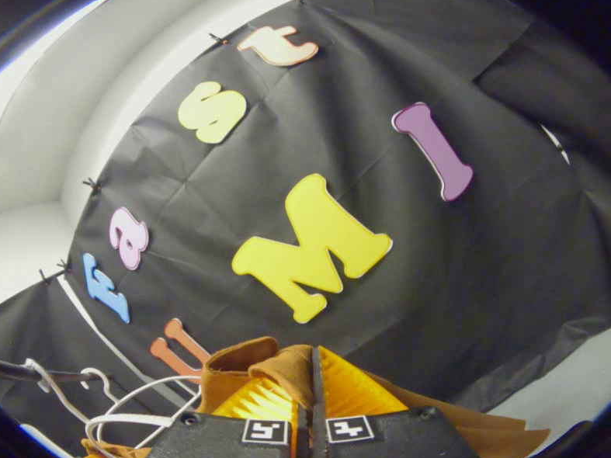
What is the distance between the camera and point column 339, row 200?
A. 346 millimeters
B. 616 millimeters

B.

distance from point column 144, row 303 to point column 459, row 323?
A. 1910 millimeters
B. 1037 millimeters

B.

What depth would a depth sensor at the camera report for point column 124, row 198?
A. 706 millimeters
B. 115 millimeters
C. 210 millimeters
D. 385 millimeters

A.

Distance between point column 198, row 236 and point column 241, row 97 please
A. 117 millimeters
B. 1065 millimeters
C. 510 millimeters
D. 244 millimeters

C.

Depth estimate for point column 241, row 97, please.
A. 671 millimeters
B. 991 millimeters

A.

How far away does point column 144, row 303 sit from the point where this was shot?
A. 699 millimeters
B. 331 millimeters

A.

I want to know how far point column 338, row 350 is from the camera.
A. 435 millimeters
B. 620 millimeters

B.

